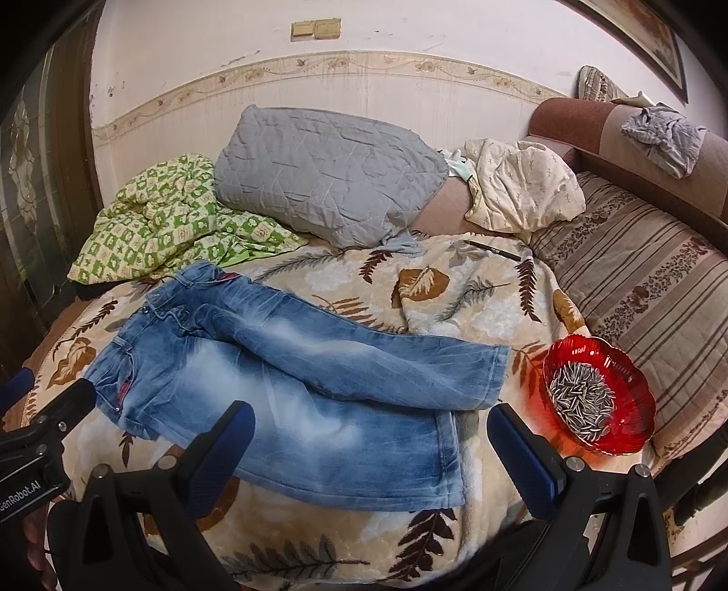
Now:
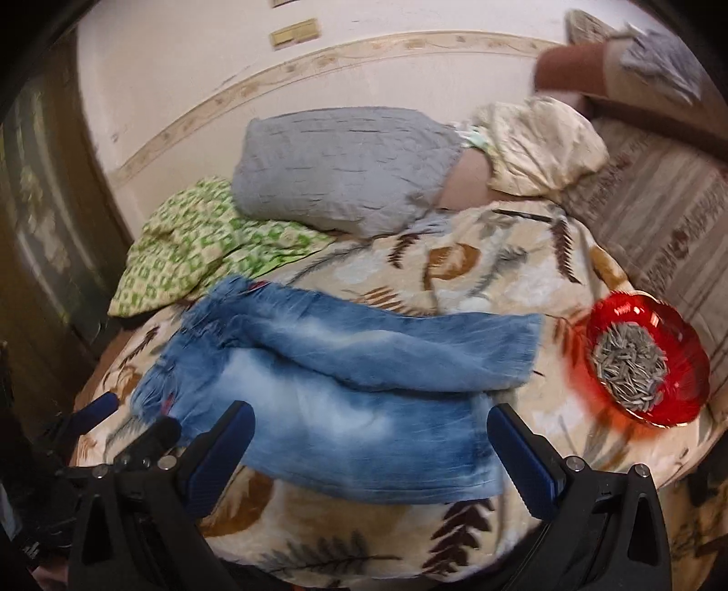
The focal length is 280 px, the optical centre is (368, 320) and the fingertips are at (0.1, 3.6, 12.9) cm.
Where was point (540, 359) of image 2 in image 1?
[503, 387]
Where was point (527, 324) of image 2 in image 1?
[497, 354]
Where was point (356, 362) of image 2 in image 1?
[331, 370]
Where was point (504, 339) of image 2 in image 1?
[475, 365]
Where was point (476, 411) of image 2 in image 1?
[442, 428]
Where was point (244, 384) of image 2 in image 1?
[209, 377]
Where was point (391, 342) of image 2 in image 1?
[366, 354]
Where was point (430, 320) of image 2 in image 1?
[401, 338]
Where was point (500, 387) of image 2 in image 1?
[468, 408]
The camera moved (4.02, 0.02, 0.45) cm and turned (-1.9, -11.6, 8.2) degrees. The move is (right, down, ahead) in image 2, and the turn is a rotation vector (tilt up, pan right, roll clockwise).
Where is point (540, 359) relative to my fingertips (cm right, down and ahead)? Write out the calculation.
Match in image 1: (503, 387)
Lens distortion: too large to triangulate
Estimated depth ≈ 28.7 cm
Right of the camera ≈ 20.6 cm
Down from the camera ≈ 4.8 cm
From the fingertips = (right, down, depth) - fingertips = (20.6, 4.8, 28.7) - (0.1, 3.6, 12.9) = (20.5, 1.2, 15.8) cm
Is that point where the fingertips would close? no
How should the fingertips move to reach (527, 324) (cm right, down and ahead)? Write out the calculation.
Match in image 1: (497, 354)
Lens distortion: too large to triangulate
Estimated depth ≈ 23.4 cm
Right of the camera ≈ 15.0 cm
Down from the camera ≈ 0.4 cm
From the fingertips = (right, down, depth) - fingertips = (15.0, 0.4, 23.4) - (0.1, 3.6, 12.9) = (14.9, -3.2, 10.5) cm
Is that point where the fingertips would close? no
